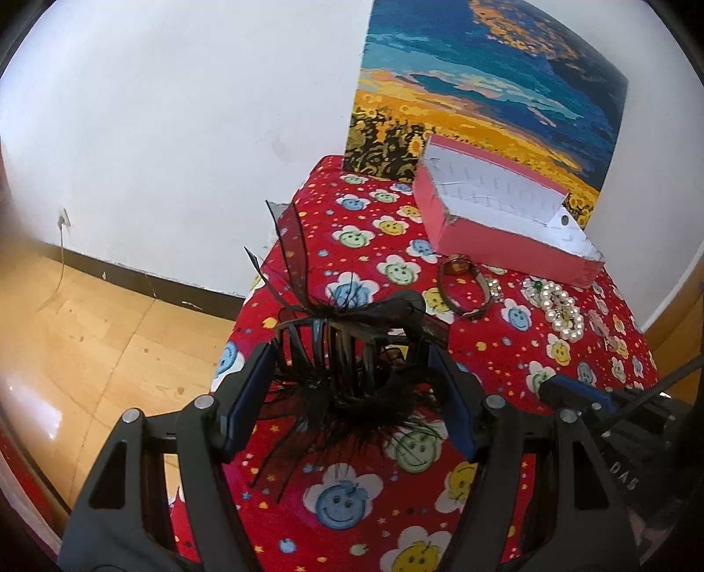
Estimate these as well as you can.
distance the point at (524, 335) to the black hair clip located at (348, 370) - 200 millimetres
depth reading for the black hair clip located at (348, 370) - 93 millimetres
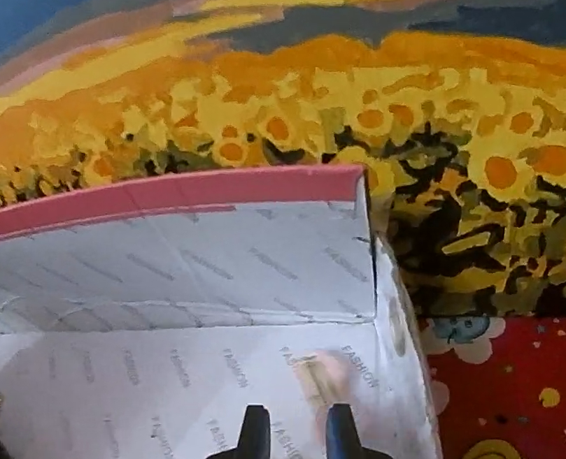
distance the point at (280, 311) to the point at (50, 48) - 146 millimetres
depth reading for the point at (280, 311) - 182 millimetres
